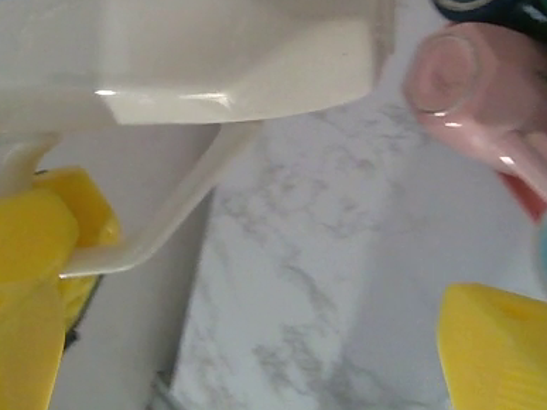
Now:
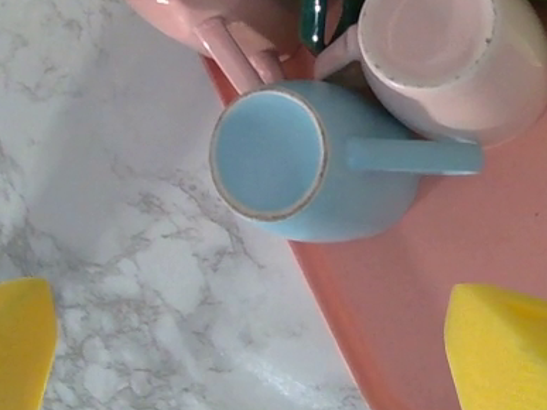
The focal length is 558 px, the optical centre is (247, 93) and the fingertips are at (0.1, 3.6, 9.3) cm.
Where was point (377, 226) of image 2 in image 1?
out of view
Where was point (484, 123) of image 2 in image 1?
out of view
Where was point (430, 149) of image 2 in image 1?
out of view
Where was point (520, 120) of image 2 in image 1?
out of view
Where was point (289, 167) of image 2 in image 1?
out of view
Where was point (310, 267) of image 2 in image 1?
out of view
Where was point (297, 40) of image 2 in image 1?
out of view
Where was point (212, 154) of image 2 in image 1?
[540, 266]
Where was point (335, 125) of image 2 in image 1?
out of view
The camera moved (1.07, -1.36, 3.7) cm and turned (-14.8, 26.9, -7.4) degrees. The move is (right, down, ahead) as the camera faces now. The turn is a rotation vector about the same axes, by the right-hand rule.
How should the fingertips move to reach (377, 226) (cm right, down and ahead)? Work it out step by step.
Match in image 1: out of view, so can't triangulate
Estimated depth ≈ 27.7 cm
Right of the camera = (x − centre x) × depth ÷ focal length = (377 − 247) × 27.7 ÷ 558 = 6.5 cm
Down from the camera = (y − centre y) × depth ÷ focal length = (226 − 93) × 27.7 ÷ 558 = 6.6 cm
From the fingertips = (right, down, depth) − fingertips = (6.5, 6.6, 27.7) − (0.1, 3.6, 9.3) = (6.4, 3.0, 18.4) cm
Between the fingers? no
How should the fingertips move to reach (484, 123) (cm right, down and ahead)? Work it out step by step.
Match in image 1: out of view, so can't triangulate
Estimated depth ≈ 23.1 cm
Right of the camera = (x − centre x) × depth ÷ focal length = (484 − 247) × 23.1 ÷ 558 = 9.8 cm
Down from the camera = (y − centre y) × depth ÷ focal length = (123 − 93) × 23.1 ÷ 558 = 1.2 cm
From the fingertips = (right, down, depth) − fingertips = (9.8, 1.2, 23.1) − (0.1, 3.6, 9.3) = (9.7, -2.4, 13.8) cm
Between the fingers? no
